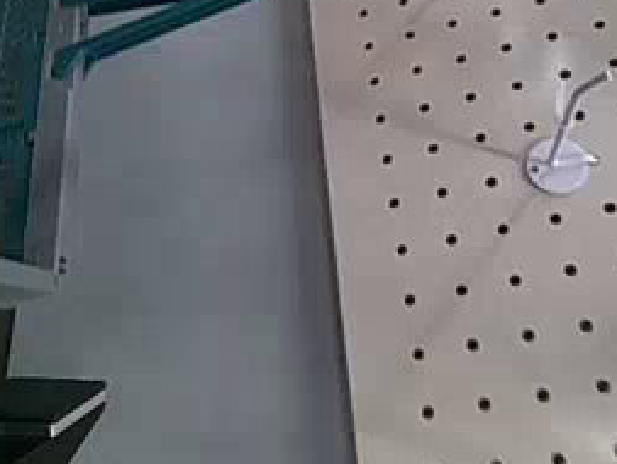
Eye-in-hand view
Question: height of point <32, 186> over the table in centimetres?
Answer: 12.6 centimetres

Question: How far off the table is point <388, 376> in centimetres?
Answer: 2.7 centimetres

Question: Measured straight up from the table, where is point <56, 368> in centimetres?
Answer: 0.0 centimetres

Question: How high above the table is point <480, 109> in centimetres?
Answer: 2.7 centimetres

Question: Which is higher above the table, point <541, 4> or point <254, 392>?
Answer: Point <541, 4>

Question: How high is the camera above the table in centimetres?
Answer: 31.9 centimetres

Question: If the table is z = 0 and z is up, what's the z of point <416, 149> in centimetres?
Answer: 2.7 centimetres

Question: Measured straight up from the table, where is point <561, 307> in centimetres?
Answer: 2.6 centimetres

